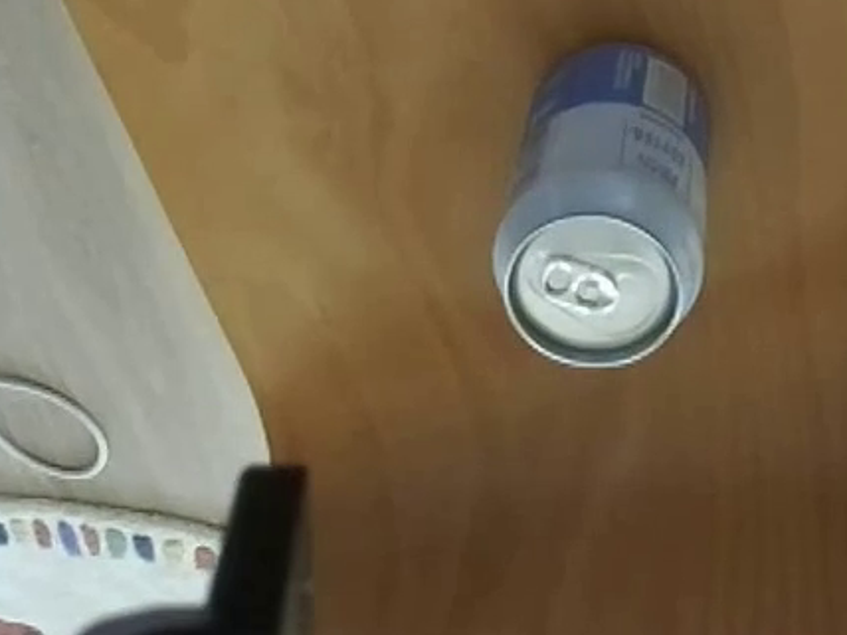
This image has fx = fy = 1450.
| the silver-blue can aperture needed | 65 mm |
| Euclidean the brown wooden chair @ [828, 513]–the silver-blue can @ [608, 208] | 208 mm |
